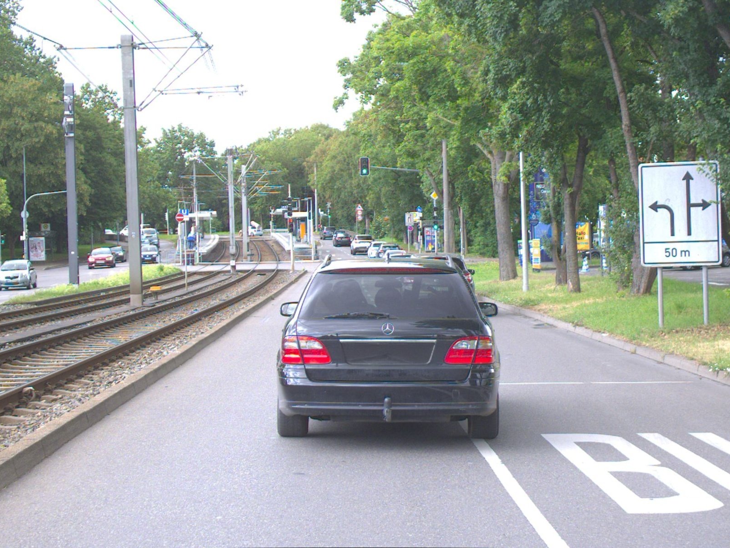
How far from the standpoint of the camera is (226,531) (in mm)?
8642

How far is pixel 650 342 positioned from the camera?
77.8 ft

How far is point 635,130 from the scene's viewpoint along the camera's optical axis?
32984 millimetres

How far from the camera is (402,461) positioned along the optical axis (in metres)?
11.6

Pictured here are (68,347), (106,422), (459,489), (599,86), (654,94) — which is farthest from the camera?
(599,86)

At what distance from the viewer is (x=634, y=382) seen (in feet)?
61.1

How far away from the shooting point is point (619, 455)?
12.0 m

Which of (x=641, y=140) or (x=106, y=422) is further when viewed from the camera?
(x=641, y=140)

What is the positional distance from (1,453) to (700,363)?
11.3 metres

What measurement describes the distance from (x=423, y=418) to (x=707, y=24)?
11385 millimetres

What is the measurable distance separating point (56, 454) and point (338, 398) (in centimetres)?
210

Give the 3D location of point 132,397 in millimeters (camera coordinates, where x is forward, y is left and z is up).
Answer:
(15308, 2276, -1199)

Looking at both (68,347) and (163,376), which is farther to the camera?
(68,347)

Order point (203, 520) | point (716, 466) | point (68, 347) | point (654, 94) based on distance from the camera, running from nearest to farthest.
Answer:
point (203, 520), point (716, 466), point (68, 347), point (654, 94)

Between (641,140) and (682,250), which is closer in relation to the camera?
(682,250)

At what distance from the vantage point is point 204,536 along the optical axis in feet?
28.0

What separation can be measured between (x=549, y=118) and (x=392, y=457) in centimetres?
2488

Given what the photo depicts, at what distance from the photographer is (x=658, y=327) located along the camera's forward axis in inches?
1000

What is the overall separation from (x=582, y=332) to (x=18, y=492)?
20.5 metres

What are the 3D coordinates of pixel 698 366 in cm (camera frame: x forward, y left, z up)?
(2004, -426, -118)

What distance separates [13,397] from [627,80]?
20803 millimetres

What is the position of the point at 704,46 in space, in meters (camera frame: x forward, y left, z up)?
(23.02, -4.99, 3.32)

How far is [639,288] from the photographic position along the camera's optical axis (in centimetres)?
3624
